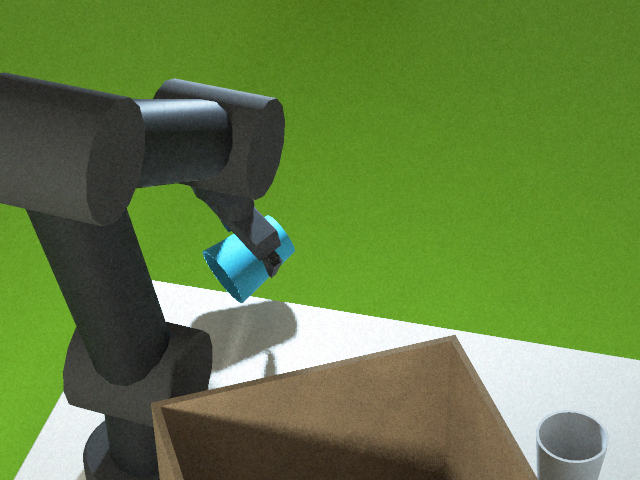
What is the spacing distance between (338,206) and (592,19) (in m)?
0.95

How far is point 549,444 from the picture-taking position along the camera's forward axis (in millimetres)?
1517

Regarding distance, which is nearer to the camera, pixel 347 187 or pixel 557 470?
pixel 557 470

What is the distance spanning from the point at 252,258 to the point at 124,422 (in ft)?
1.02

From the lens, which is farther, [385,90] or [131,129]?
[385,90]

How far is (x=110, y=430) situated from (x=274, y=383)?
0.23 meters

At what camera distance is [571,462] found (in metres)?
1.45

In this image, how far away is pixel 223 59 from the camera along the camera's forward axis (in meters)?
3.44

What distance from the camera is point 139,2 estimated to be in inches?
143.51

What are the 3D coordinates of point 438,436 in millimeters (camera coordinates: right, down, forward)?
(120, 199, 1507)

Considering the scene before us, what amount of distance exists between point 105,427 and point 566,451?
49.0cm

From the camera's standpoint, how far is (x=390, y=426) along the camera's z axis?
58.11 inches

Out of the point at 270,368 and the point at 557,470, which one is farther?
the point at 270,368

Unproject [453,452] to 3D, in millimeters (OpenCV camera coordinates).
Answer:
(134, 214, 1495)

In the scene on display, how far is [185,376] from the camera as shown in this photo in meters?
1.47

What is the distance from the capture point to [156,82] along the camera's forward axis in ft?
11.03

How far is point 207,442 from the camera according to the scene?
1.41m
